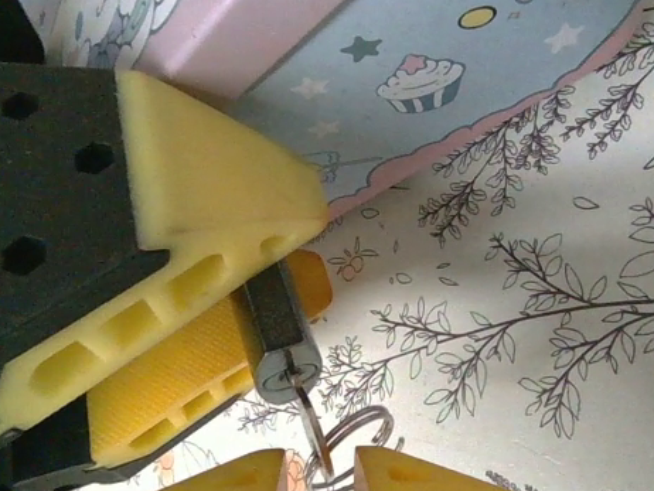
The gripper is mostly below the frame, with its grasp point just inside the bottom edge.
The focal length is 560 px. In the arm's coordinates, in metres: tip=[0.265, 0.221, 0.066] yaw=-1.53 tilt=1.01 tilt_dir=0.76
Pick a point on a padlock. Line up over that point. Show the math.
Padlock: pixel (278, 334)
Where the gripper would land: (485, 453)
Offset right in the image ≈ 0.000 m
Offset up in the image ≈ 0.023 m
Image right, in the arm's axes = (cos(yaw), sin(yaw)) = (cos(-1.53), sin(-1.53)) = (0.041, -0.999)
Image up, in the arm's axes = (-sin(yaw), cos(yaw)) = (0.999, 0.041)
Move = offset right × image right + offset up × image up = 0.000 × (0.041, -0.999) + 0.023 × (0.999, 0.041) = (0.023, 0.001) m
New position = tip + move = (0.265, 0.221) + (0.023, 0.001) = (0.288, 0.222) m
Length of the move = √(0.023² + 0.001²) = 0.023 m
Already lined up (within 0.02 m)? 0.023 ≥ 0.02, so no
